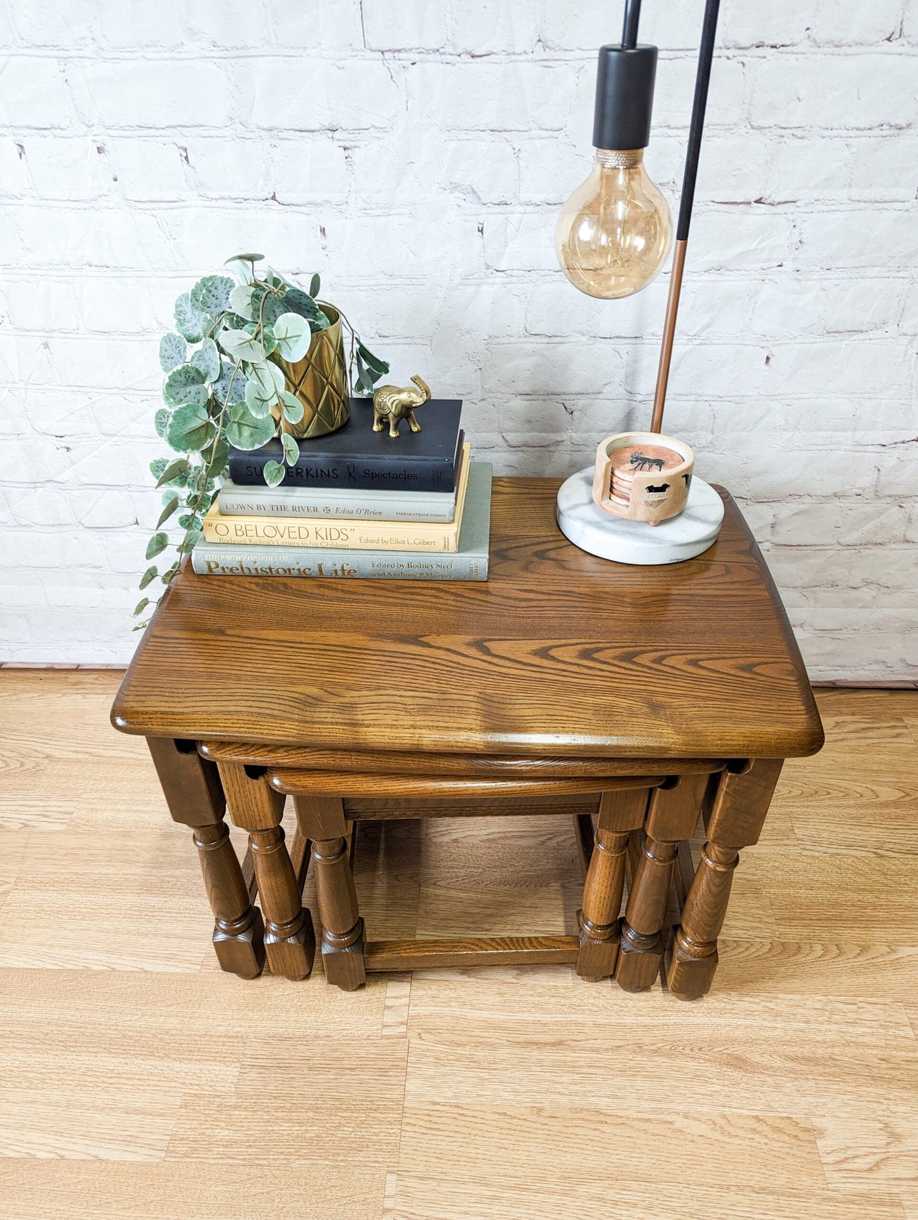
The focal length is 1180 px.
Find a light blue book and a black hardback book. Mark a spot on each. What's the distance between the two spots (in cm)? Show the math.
Light blue book: at (367, 559), depth ≈ 99.7 cm
Black hardback book: at (368, 454), depth ≈ 97.2 cm
Difference across the image ≈ 8.5 cm
Depth difference = 99.7 − 97.2 = 2.5 cm
Distance = √(difference across the image² + depth difference²) = √(8.5² + 2.5²) = 8.9 cm
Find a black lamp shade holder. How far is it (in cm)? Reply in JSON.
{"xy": [624, 96], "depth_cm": 83.1}
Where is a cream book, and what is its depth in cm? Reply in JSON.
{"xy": [340, 529], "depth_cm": 99.1}
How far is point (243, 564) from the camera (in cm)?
100.7
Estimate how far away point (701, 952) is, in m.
1.047
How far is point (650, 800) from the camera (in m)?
0.967
